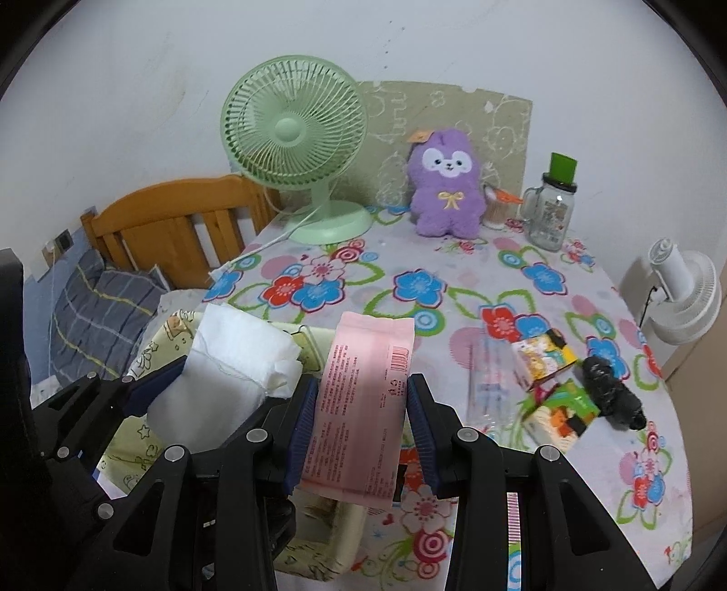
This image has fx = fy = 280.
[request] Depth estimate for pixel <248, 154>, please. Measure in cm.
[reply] Pixel <248, 154> sits about 34.3 cm away.
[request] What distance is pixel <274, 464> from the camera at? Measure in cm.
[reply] Depth: 7.0 cm.
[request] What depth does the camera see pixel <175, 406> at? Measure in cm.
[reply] Roughly 11.7 cm.
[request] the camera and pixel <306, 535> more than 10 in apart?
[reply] no
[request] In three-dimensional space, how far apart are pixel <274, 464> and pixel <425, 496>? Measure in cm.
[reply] 17.1 cm or so.
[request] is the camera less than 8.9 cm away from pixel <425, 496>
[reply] no
